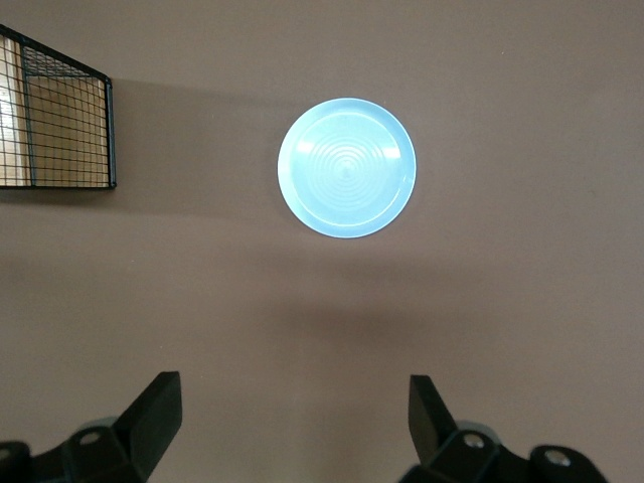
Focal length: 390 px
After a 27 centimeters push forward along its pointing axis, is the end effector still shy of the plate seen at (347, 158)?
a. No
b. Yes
b. Yes

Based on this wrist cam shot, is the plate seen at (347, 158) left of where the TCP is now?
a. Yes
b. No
b. No

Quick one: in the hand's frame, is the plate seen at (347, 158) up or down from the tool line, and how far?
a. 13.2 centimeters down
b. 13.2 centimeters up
b. 13.2 centimeters up

